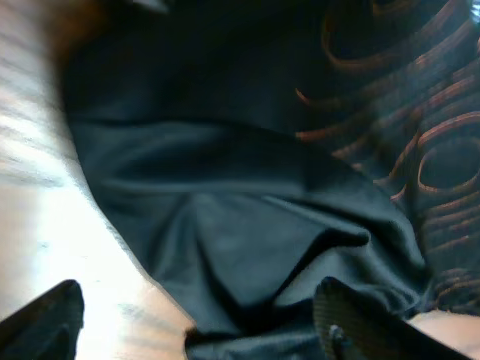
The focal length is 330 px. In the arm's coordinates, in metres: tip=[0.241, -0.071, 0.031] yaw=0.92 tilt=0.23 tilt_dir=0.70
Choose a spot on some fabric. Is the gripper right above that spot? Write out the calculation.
Fabric: pixel (291, 125)
Going straight down, the gripper lands at: (174, 213)
Error right in the picture ≈ 0.046 m
Error up in the picture ≈ 0.034 m
Picture right, in the arm's axes = (cos(yaw), sin(yaw)) = (cos(0.92), sin(0.92)) = (0.606, 0.796)
Picture up, in the arm's axes = (-sin(yaw), cos(yaw)) = (-0.796, 0.606)
Move = error right · picture right + error up · picture up = 0.046 · (0.606, 0.796) + 0.034 · (-0.796, 0.606) = (0.001, 0.057) m
Goal = tip + move = (0.241, -0.071) + (0.001, 0.057) = (0.242, -0.014) m
Distance to move = √(0.001² + 0.057²) = 0.057 m
Lined up (within 0.02 m)? 0.057 ≥ 0.02, so no
